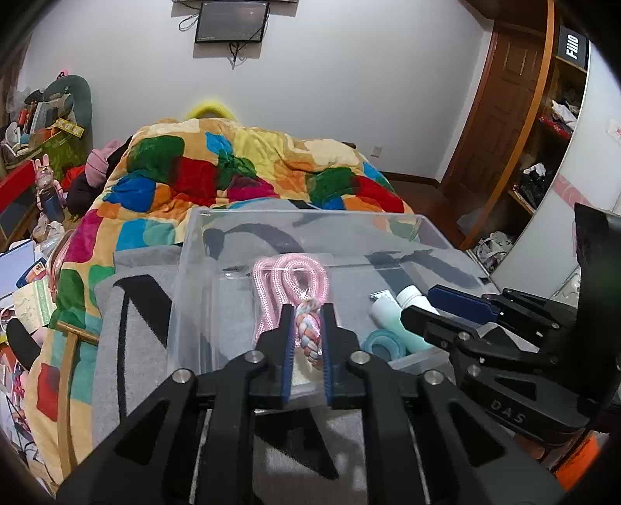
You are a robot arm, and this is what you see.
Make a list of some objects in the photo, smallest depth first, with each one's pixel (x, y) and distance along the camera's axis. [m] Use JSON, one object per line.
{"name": "teal tape roll", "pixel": [383, 343], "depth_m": 0.189}
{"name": "clear plastic bin", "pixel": [212, 322], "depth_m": 0.190}
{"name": "pink rope", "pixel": [298, 280], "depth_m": 0.226}
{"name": "colorful patchwork blanket", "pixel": [168, 168], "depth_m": 0.484}

